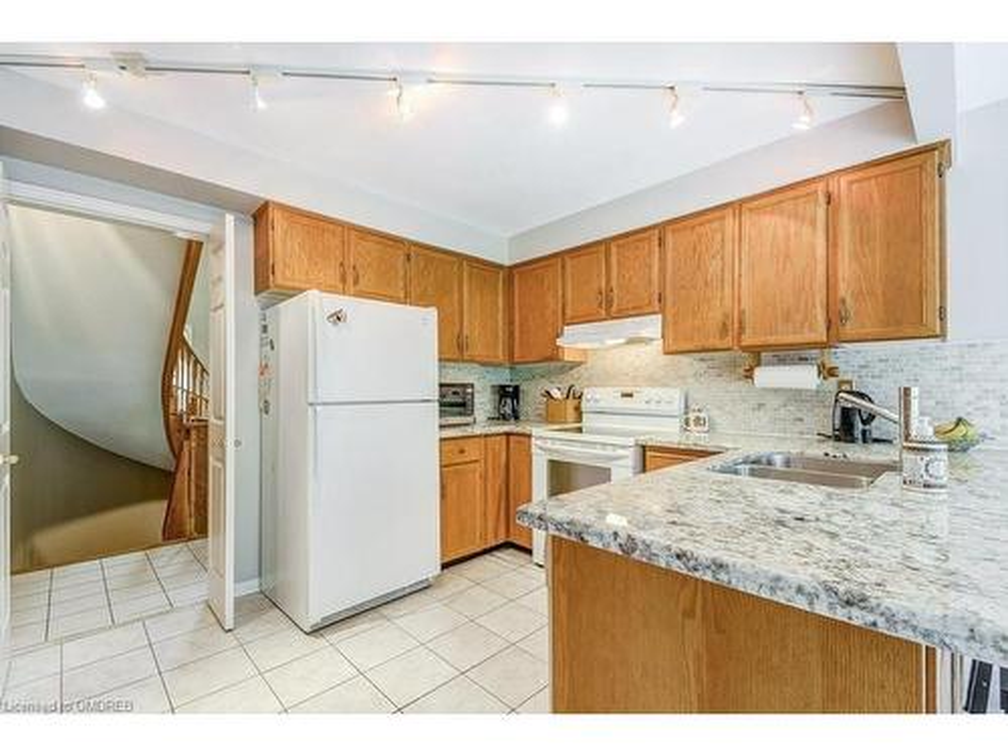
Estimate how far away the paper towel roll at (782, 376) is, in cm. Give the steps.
Endpoints: (752, 379), (821, 379)
Actual span ≈ 36.5 cm
Apparent span = 821 − 752 = 69 px
Focal length ≈ 450 px
Depth = focal length × actual span / apparent span = 450 × 36.5 / 69 = 238.0 cm
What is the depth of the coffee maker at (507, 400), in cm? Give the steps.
Endpoints: (508, 384), (508, 421)
Actual span ≈ 33.3 cm
Apparent span = 421 − 384 = 37 px
Depth = focal length × actual span / apparent span = 450 × 33.3 / 37 = 405.0 cm
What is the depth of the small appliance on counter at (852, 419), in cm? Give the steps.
Endpoints: (853, 389), (853, 443)
Actual span ≈ 26.7 cm
Apparent span = 443 − 389 = 54 px
Depth = focal length × actual span / apparent span = 450 × 26.7 / 54 = 222.5 cm
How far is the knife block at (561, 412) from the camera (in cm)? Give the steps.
Endpoints: (545, 411), (581, 411)
Actual span ≈ 28.9 cm
Apparent span = 581 − 545 = 36 px
Depth = focal length × actual span / apparent span = 450 × 28.9 / 36 = 361.2 cm
